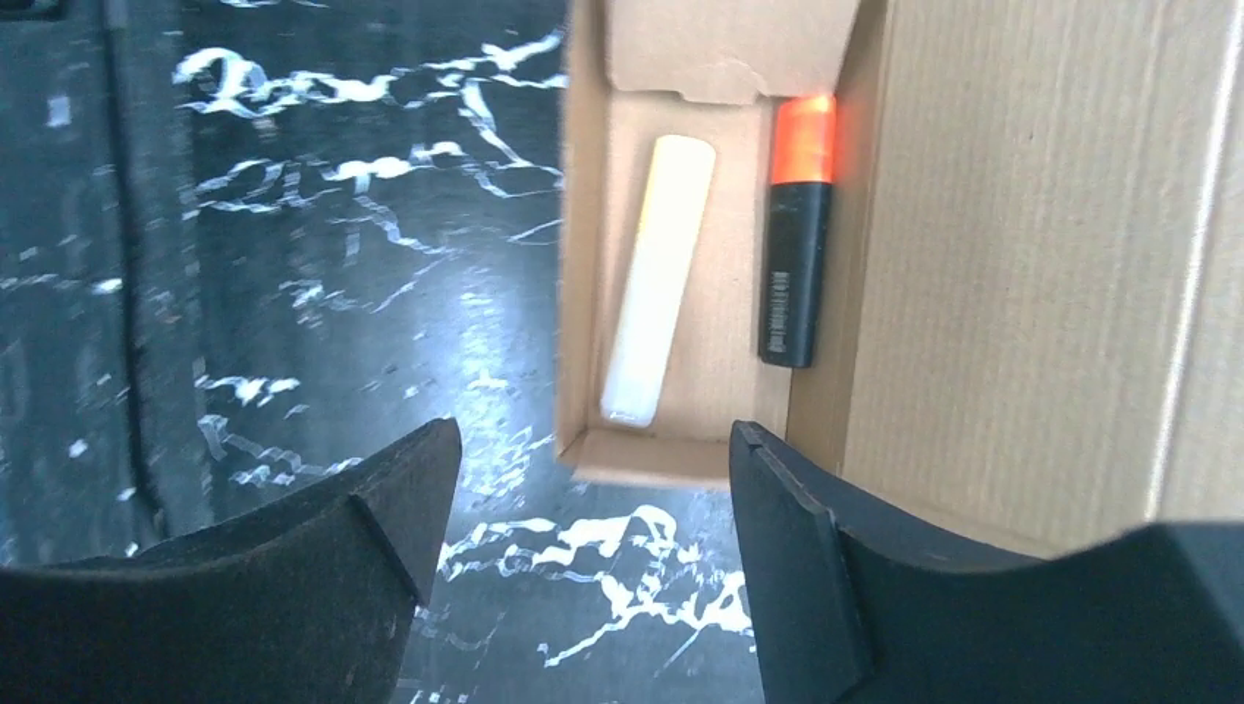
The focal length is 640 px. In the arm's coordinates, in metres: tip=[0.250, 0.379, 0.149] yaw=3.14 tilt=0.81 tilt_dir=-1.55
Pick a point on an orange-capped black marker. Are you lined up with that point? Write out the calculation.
Orange-capped black marker: at (801, 176)
Where the gripper would land if lowered vertically: (606, 383)
Offset right in the picture ≈ 0.076 m
Offset up in the picture ≈ 0.081 m
Picture right, in the arm's axes = (cos(yaw), sin(yaw)) = (cos(3.14), sin(3.14)) = (-1.000, 0.002)
Picture up, in the arm's axes = (-sin(yaw), cos(yaw)) = (-0.002, -1.000)
Move = offset right × picture right + offset up × picture up = 0.076 × (-1.000, 0.002) + 0.081 × (-0.002, -1.000) = (-0.076, -0.081) m
Goal = tip + move = (0.250, 0.379) + (-0.076, -0.081) = (0.174, 0.298) m
Length of the move = √((-0.076)² + (-0.081)²) = 0.111 m
Lined up (within 0.02 m)? 0.111 ≥ 0.02, so no
